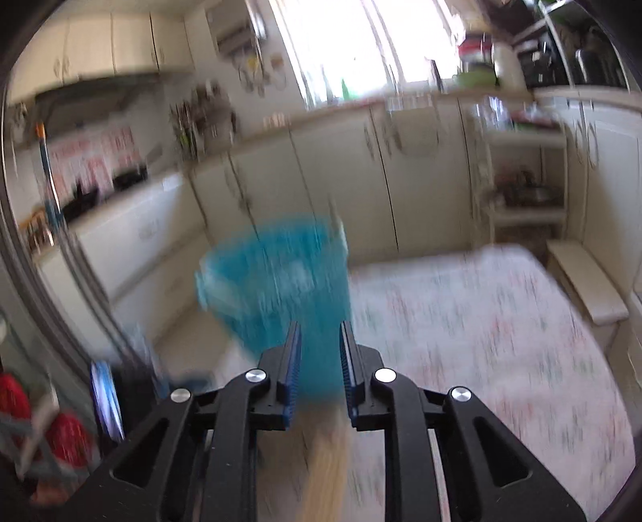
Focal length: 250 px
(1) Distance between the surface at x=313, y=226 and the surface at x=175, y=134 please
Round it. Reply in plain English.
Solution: roughly 2.05 m
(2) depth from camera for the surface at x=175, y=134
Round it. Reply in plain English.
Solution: Around 1.54 m.
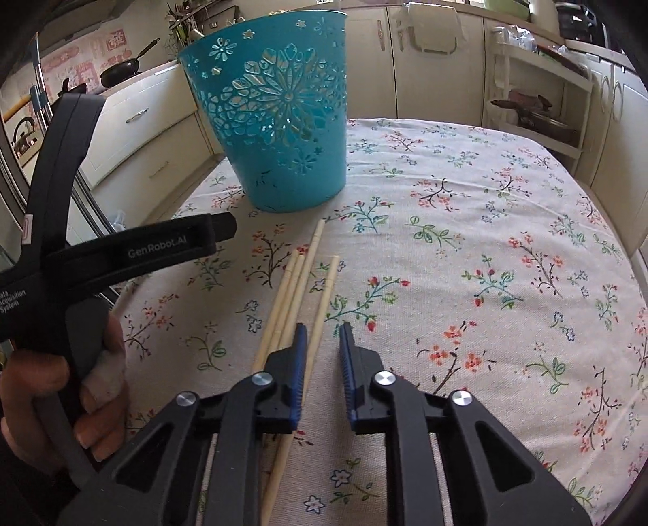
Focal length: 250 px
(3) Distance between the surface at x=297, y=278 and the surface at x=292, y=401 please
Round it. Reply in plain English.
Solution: roughly 0.10 m
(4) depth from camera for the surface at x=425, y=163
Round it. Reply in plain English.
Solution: Around 0.23 m.
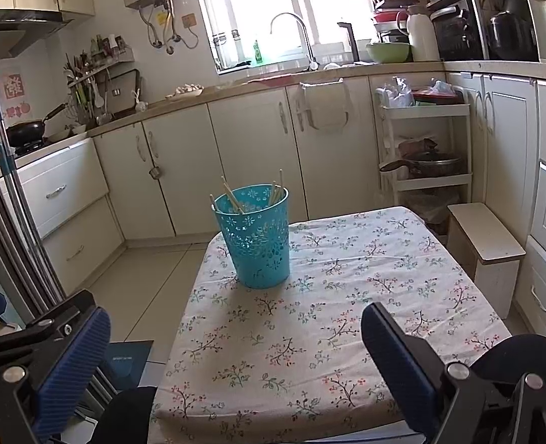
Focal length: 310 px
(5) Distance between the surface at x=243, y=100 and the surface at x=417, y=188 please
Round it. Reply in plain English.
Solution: roughly 0.83 m
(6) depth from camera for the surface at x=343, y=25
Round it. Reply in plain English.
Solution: Around 1.44 m.
